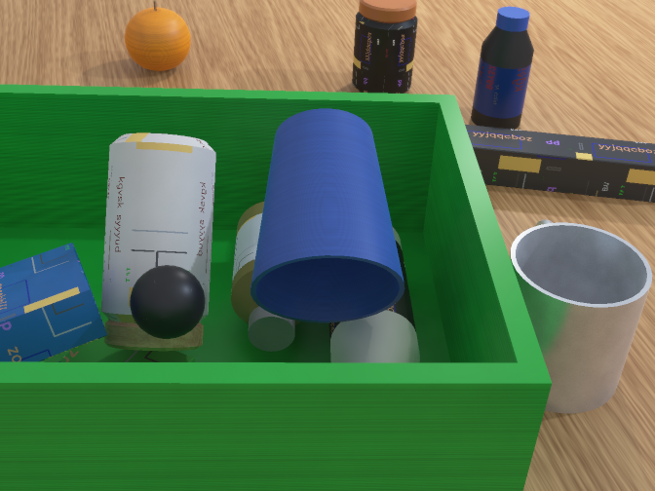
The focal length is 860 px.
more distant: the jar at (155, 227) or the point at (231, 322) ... The point at (231, 322).
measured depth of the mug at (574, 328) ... 50.7 cm.
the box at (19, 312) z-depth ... 44.2 cm.
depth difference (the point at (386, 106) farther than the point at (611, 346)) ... 11.3 cm.
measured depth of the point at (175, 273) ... 45.6 cm.
